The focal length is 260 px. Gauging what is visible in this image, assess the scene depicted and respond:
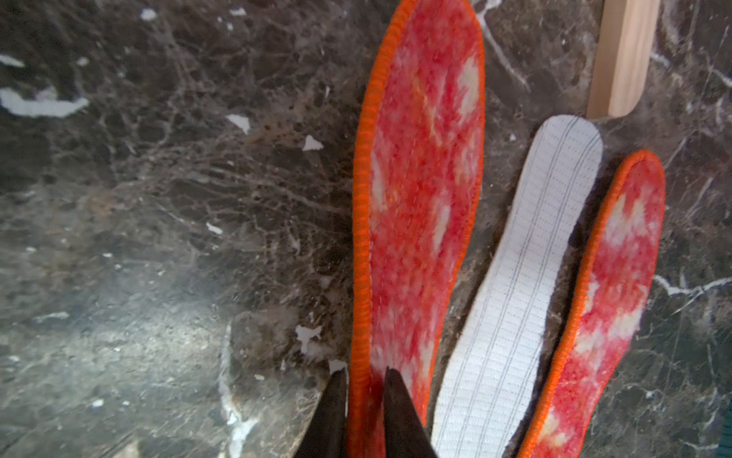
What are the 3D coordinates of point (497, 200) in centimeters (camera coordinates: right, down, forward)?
(7.6, -1.8, 14.4)

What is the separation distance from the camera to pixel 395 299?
4.31 inches

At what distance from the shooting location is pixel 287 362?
0.116m

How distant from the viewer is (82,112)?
85 millimetres

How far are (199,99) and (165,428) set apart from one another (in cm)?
12.1

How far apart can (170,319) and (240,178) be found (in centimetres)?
5.8

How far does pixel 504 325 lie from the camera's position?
0.155 m

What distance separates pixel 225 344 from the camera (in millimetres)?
107

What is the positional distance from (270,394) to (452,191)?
121mm

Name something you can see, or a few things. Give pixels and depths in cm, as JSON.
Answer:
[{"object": "red insole", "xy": [424, 178], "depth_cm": 11.5}]

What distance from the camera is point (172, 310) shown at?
9.9 centimetres

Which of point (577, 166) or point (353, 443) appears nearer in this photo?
point (353, 443)

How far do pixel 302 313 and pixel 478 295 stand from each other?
9.6 centimetres

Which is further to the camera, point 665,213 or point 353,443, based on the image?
point 665,213

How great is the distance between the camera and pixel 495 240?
5.80 inches

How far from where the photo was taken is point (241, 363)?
109 mm

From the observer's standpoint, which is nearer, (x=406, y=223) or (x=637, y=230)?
(x=406, y=223)

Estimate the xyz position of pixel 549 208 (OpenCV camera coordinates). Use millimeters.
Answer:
(115, -15, 157)
